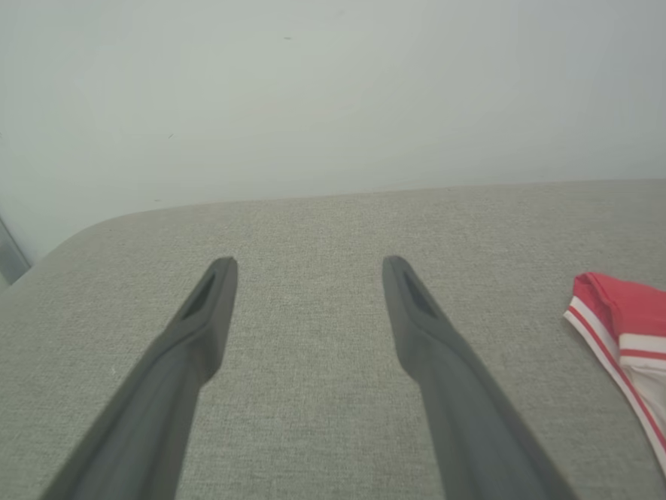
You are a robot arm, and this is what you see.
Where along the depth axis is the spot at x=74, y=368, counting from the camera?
Roughly 24.4 cm from the viewpoint.
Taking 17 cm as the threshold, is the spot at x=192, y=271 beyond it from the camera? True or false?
True.
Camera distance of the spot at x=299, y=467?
Roughly 18.0 cm from the viewpoint.
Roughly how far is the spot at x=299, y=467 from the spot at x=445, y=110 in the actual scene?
Close to 50.2 cm.
